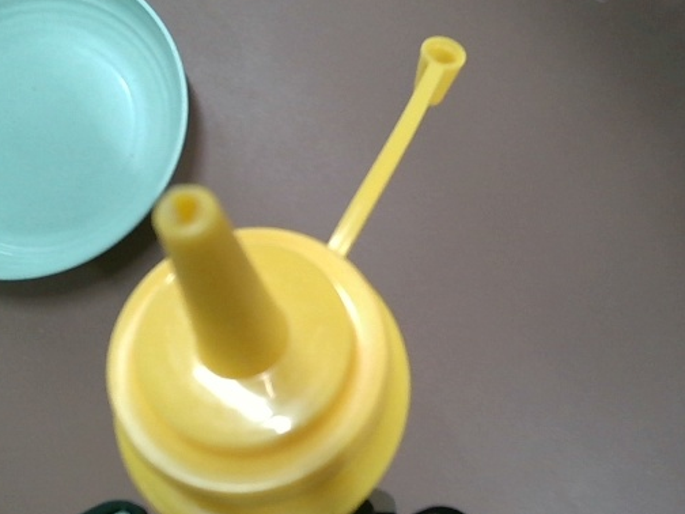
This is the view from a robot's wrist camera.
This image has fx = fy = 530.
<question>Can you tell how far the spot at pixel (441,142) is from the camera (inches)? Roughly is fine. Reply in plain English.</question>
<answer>Along the camera's viewing axis, the spot at pixel (441,142) is 13 in out.</answer>
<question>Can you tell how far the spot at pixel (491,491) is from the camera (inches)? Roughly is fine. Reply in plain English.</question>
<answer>Along the camera's viewing axis, the spot at pixel (491,491) is 12 in out.</answer>
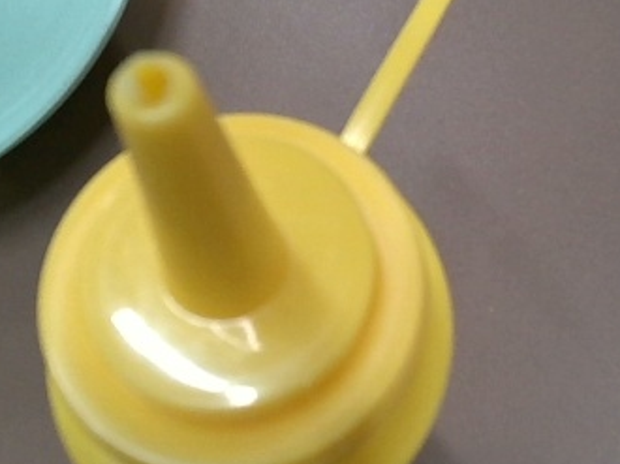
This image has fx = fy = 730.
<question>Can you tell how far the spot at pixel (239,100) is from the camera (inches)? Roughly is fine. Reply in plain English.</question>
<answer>Along the camera's viewing axis, the spot at pixel (239,100) is 9 in out.</answer>
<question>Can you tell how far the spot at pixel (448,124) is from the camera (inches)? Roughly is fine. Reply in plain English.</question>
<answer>Along the camera's viewing axis, the spot at pixel (448,124) is 9 in out.</answer>
